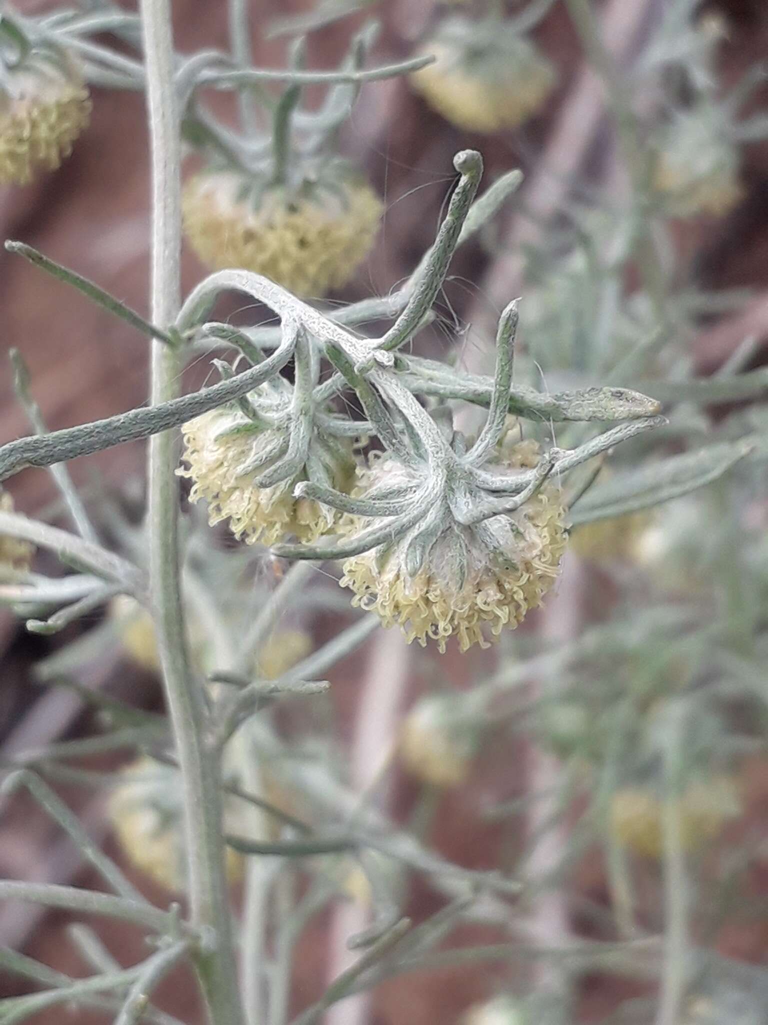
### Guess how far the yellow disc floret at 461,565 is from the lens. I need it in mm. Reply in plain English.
The yellow disc floret at 461,565 appears at a camera distance of 80mm.

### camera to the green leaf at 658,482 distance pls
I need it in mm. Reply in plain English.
In this image, the depth of the green leaf at 658,482 is roughly 105mm.

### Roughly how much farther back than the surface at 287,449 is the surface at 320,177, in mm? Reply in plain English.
Along the optical axis, the surface at 320,177 lies beyond the surface at 287,449 by 30mm.

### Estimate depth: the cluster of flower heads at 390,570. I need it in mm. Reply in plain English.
The z-distance from the camera to the cluster of flower heads at 390,570 is 80mm.

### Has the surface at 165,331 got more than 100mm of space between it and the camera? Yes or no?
no

